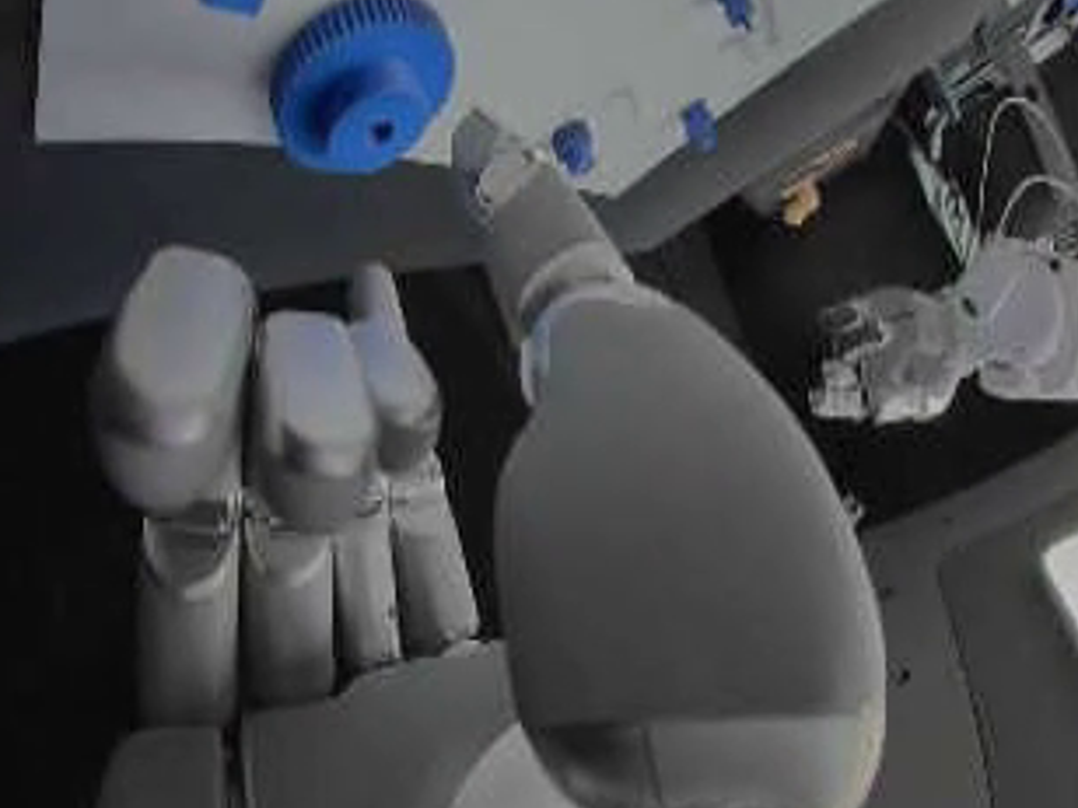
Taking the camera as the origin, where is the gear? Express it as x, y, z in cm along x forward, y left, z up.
[12.1, 3.1, 6.6]

